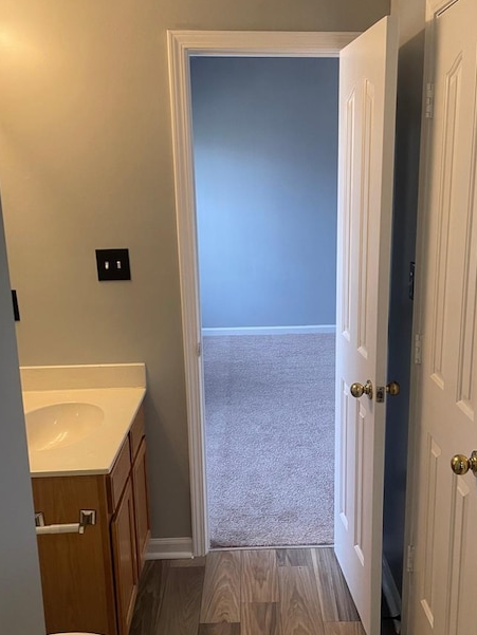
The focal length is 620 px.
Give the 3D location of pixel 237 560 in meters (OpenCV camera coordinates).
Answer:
(0.00, 1.09, 2.71)

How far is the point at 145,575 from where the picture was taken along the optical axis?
2629mm

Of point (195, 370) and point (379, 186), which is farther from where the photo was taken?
point (195, 370)

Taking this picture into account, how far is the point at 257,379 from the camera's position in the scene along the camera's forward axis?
5.14 m

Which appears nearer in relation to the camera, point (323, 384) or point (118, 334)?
point (118, 334)

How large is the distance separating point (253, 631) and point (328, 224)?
4391 millimetres

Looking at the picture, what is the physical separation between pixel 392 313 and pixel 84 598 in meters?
1.45

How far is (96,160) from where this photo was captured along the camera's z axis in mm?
2458

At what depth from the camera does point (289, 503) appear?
3.15m

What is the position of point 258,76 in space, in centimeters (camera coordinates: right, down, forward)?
(19, -222, 576)

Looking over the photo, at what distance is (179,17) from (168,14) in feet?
0.13

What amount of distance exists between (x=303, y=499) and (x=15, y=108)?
2.25m

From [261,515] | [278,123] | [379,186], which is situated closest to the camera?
[379,186]

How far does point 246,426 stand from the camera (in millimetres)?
4190

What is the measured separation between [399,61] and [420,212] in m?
0.61

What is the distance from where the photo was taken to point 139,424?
252 cm

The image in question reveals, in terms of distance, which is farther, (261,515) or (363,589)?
(261,515)

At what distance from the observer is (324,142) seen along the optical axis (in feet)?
19.4

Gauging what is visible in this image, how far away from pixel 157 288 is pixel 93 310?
0.28 m

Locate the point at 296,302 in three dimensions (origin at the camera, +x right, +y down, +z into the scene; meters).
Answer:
(0.59, -0.15, 6.22)

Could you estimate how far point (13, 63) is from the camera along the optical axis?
7.79 feet

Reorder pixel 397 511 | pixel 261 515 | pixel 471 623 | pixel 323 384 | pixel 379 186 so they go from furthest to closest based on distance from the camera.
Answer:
pixel 323 384 → pixel 261 515 → pixel 397 511 → pixel 379 186 → pixel 471 623

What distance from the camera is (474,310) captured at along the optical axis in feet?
4.92
